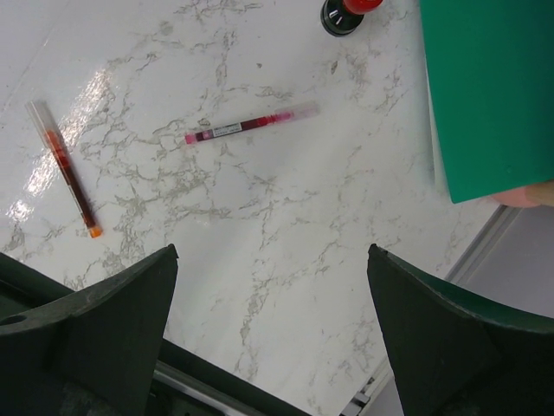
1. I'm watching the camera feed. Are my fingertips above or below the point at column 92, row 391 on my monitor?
above
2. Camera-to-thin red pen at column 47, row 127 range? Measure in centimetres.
32.8 cm
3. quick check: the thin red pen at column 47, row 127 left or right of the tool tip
left
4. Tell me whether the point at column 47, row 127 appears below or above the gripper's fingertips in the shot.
above
